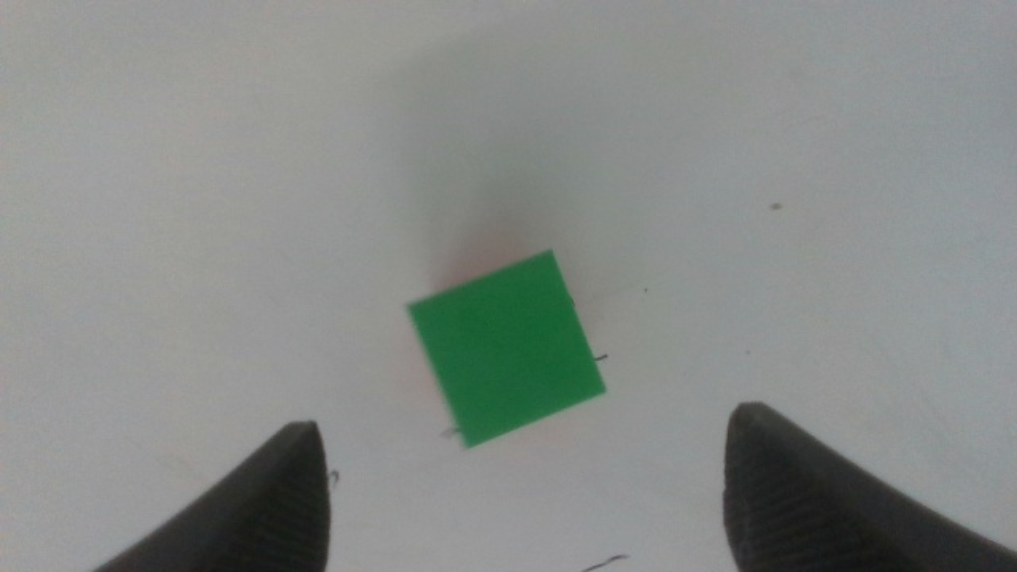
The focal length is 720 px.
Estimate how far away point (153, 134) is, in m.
0.316
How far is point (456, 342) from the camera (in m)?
0.207
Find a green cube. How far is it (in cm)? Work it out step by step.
Position in the image: (499, 331)
Opposite edges: (479, 278), (536, 420)
Size in pixels = sqrt((536 - 479)**2 + (420 - 278)**2) = 153 px
Real size ~ 4.6 cm
Depth = focal length * real size / size in pixels = 720 * 4.6 / 153 = 21.6 cm
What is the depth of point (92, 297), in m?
0.314
